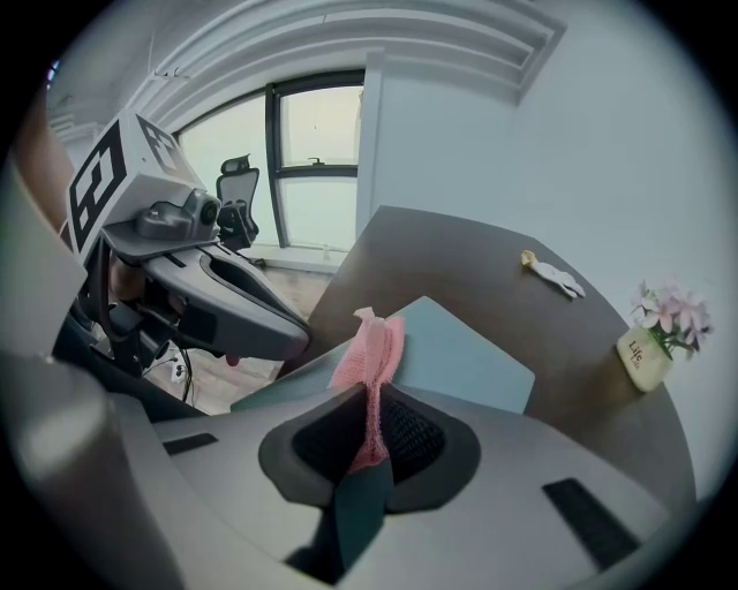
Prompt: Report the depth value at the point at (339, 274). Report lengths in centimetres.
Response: 26.3 centimetres

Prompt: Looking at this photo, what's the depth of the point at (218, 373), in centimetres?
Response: 84.9 centimetres

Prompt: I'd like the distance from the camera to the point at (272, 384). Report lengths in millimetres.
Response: 119 millimetres

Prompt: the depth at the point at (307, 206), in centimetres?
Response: 167.2 centimetres

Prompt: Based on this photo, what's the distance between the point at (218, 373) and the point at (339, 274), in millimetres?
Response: 1203 millimetres

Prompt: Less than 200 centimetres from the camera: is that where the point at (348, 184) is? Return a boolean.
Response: true

